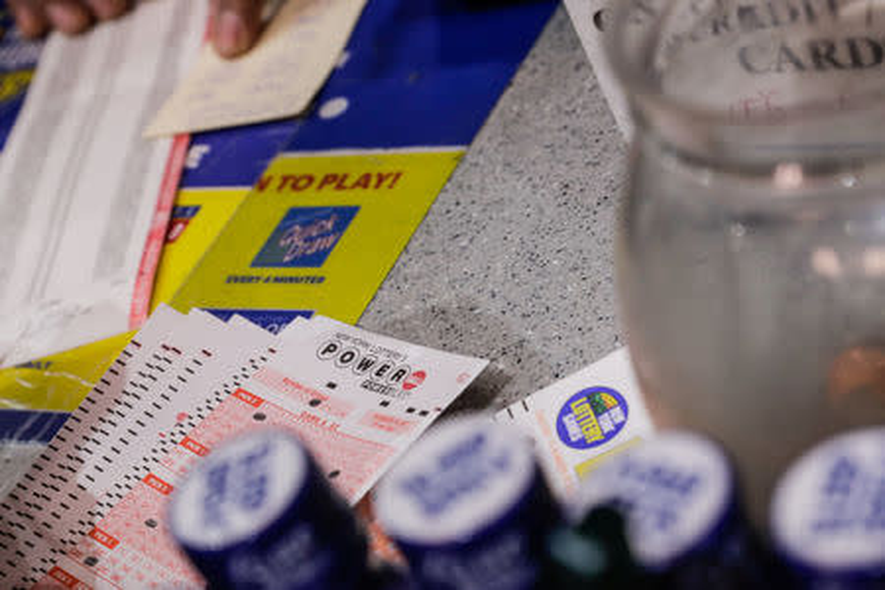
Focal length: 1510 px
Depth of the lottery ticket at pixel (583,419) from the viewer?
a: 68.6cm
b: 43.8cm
a
